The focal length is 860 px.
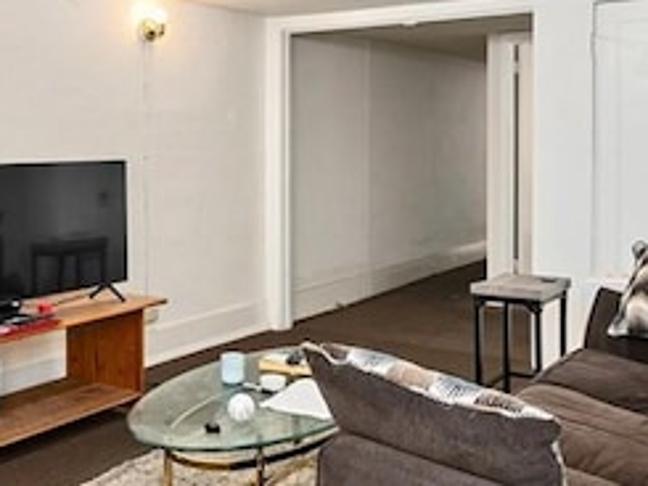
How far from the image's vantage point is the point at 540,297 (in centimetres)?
431

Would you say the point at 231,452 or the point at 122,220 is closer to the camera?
the point at 231,452

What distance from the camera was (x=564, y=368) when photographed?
11.5 feet

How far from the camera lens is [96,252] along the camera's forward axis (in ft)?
13.3

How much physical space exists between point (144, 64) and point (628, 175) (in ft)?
9.13

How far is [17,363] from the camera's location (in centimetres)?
428

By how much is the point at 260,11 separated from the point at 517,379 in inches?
110

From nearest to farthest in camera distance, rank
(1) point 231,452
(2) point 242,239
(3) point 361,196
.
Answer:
(1) point 231,452 → (2) point 242,239 → (3) point 361,196

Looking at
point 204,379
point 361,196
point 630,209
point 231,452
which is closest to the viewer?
point 231,452

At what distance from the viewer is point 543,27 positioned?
16.6ft

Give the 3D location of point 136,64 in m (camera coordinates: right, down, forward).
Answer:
(-1.10, -1.04, 4.87)

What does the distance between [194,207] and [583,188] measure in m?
2.30

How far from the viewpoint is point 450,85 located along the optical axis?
866 cm

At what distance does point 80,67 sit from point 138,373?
1.66 m

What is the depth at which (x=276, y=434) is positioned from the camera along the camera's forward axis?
280 cm

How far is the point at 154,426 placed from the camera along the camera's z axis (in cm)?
286

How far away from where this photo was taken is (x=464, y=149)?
903 centimetres

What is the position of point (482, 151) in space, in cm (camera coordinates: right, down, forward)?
(166, -100, 944)

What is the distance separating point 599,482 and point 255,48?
4108 millimetres

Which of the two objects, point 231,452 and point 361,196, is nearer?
point 231,452

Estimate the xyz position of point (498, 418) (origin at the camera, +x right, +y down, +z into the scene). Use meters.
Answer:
(0.32, 0.32, 1.70)

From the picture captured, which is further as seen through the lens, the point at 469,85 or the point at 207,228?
the point at 469,85

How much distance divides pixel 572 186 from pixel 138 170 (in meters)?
2.49
